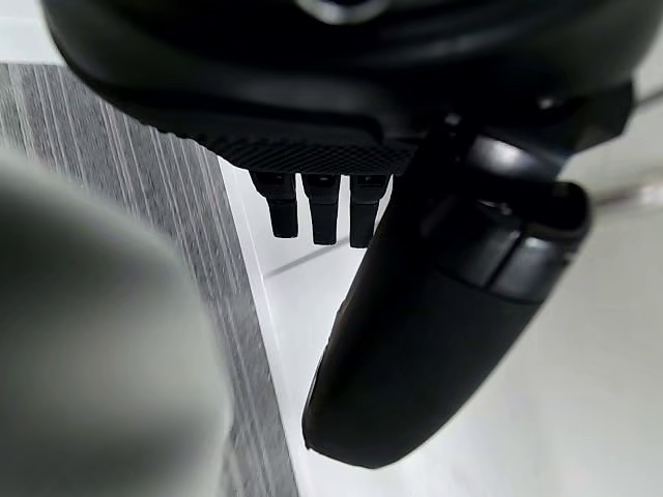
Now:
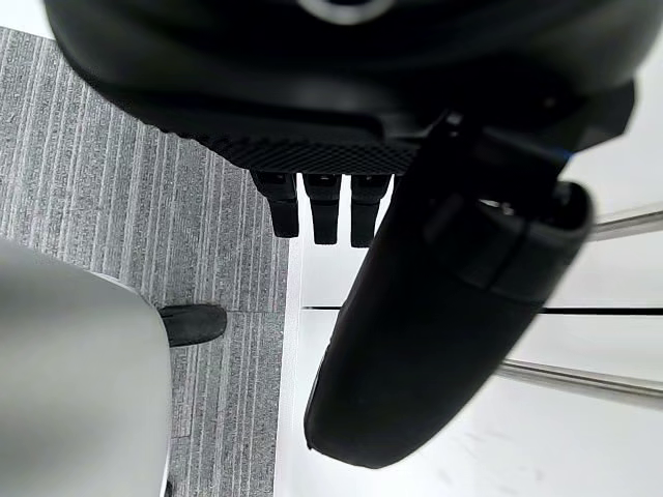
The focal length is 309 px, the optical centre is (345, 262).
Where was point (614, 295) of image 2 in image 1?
hidden
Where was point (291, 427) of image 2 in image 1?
[288, 390]
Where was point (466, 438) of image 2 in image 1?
hidden
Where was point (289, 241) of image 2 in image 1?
[232, 216]
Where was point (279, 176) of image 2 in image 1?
on the gripper
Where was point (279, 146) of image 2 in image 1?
on the gripper
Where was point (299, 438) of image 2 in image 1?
[297, 397]
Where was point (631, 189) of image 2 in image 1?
hidden
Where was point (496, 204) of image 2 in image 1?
on the gripper
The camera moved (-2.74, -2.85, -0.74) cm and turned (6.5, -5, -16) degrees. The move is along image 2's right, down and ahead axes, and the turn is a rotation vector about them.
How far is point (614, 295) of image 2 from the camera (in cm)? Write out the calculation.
In image 1: hidden, so can't triangulate
Depth ≈ 13.5 cm
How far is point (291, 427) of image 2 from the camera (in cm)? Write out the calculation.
In image 1: (288, 390)
Lens distortion: small
Corrected for the turn = (288, 390) rotated by (-6.5, 5, 16) degrees = (274, 412)
Parallax in x = 274 - 291 = -17 px
Pixels from centre = 274 - 345 = -71 px
Depth = (focal length * move right - pixels from centre * move ahead) / parallax = (309 * (-2.74) - (-71) * (-0.74)) / (-17) = (-846.66 - 52.54) / (-17) = -899.2 / (-17) = 52.9 cm
